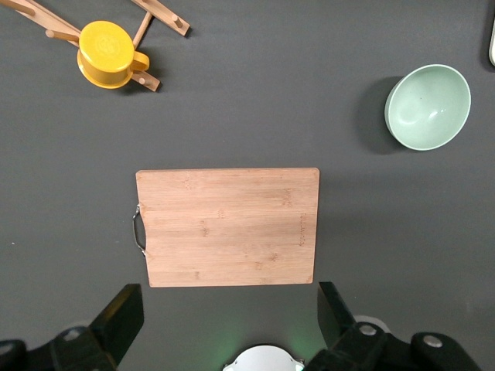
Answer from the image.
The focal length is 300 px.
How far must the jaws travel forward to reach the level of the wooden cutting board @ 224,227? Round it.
~40 centimetres

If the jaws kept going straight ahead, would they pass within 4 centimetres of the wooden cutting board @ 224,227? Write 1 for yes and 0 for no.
0

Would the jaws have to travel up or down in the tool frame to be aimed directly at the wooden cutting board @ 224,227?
down

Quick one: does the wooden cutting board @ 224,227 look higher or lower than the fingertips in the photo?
higher

